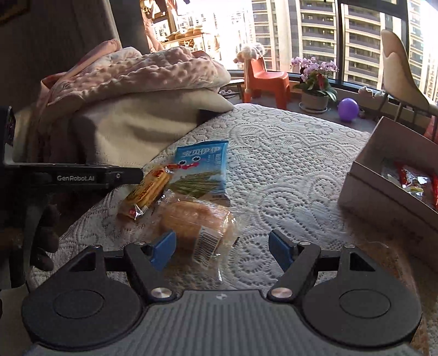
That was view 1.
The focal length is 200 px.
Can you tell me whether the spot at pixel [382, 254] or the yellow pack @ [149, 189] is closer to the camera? spot at pixel [382, 254]
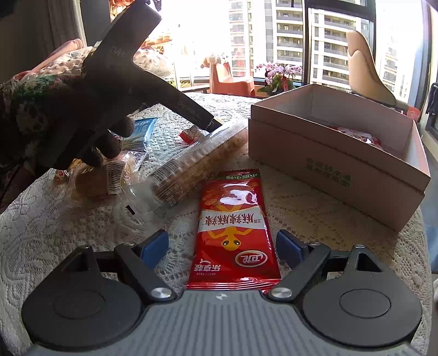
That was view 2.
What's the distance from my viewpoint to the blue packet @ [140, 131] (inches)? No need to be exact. 12
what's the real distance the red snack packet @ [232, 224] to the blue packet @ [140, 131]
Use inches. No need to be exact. 9
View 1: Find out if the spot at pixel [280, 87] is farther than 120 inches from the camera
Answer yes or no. No.
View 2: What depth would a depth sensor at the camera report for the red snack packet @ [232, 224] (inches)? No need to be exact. 6
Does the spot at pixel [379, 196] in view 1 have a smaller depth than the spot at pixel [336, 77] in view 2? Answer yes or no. Yes.
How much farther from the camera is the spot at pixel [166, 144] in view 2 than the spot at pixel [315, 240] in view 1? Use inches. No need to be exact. 4
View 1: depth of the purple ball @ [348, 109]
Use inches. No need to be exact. 55
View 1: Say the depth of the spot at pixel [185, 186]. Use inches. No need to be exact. 11
